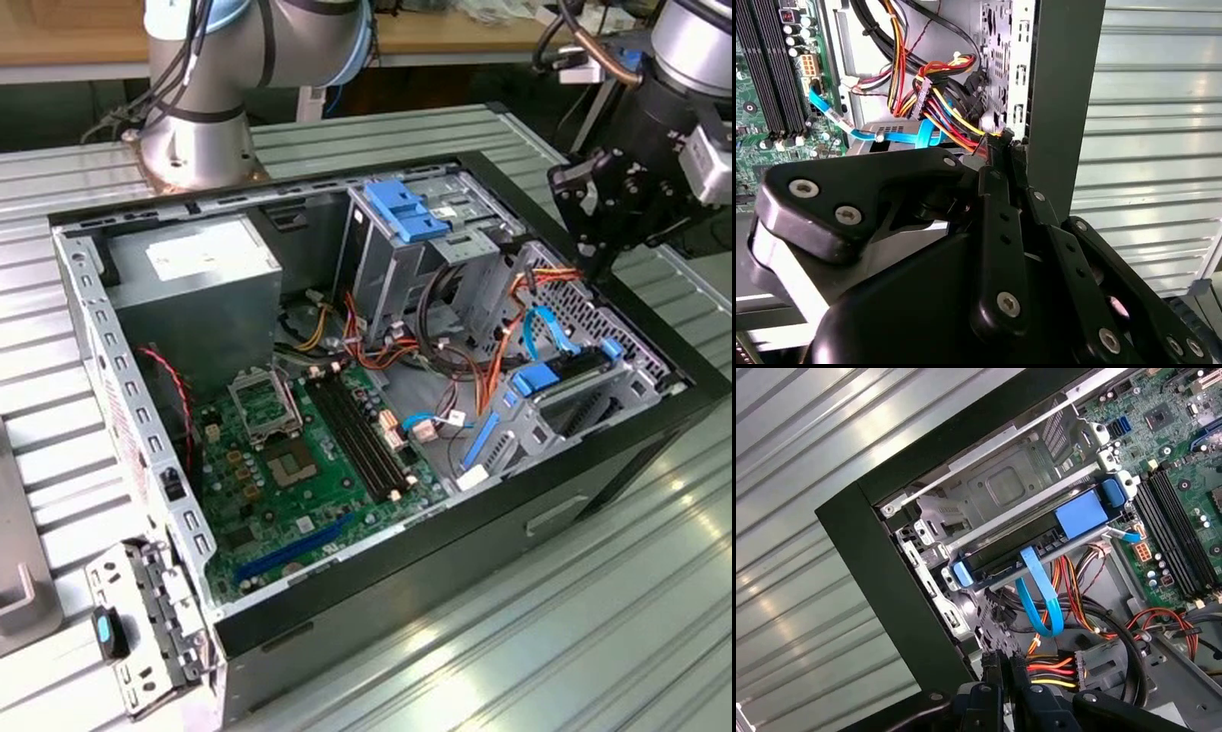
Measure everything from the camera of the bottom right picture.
The depth at the case @ [888, 558] is 19 cm.
The case @ [888, 558] lies at a distance from point [872, 594] of about 3 cm.
The depth at point [1025, 505] is 19 cm.
Measured point to point, point [760, 688] and point [964, 411] are 48 cm apart.
In camera coordinates, point [872, 594] has a depth of 19 cm.
The distance from the camera to point [892, 419] is 34 cm.
In this photo, of point [926, 596] and point [1146, 523], the one closer to the camera is point [926, 596].
Ranking point [964, 411] and point [760, 688] by depth, the farther comes out as point [760, 688].
